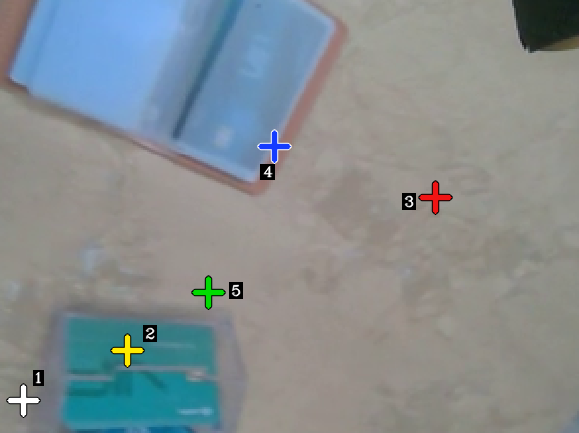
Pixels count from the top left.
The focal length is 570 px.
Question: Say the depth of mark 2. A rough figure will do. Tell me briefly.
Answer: Around 0.30 m.

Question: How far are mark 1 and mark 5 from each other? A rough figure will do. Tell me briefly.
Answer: About 0.12 m apart.

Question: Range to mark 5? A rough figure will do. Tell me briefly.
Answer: Roughly 0.34 m.

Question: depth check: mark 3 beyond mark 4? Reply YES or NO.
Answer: YES

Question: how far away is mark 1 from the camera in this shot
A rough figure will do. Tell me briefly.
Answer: Depth: 0.31 m.

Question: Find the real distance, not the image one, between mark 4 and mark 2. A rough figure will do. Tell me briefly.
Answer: Roughly 0.14 m in a straight line.

